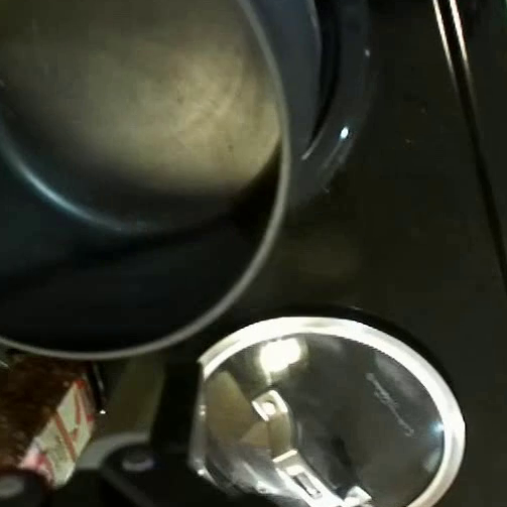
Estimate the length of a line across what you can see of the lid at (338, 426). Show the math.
Actual size ≈ 17.4 cm
Edges: (201, 361), (454, 481)
Apparent size = √((454 − 201)² + (481 − 361)²) = 280 px
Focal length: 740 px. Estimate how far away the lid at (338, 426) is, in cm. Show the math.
Distance from the camera = focal length × actual size ÷ apparent size = 740 × 17.4 ÷ 280 = 46.0 cm
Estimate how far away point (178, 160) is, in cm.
36.5
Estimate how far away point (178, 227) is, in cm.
38.1
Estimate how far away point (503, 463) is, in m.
0.45
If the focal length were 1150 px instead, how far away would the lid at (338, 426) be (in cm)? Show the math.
Distance from the camera = focal length × actual size ÷ apparent size = 1150 × 17.4 ÷ 280 = 71.5 cm
